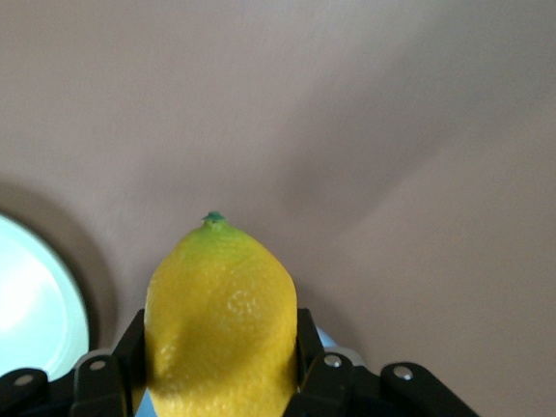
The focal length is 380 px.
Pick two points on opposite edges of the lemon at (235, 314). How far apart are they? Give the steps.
Real size ≈ 5.2 cm
Edge pixels: (145, 314), (295, 314)
Size in pixels = 295 - 145 = 150 px
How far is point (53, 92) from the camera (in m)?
0.25
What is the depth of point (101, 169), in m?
0.27
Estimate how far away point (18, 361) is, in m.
0.29
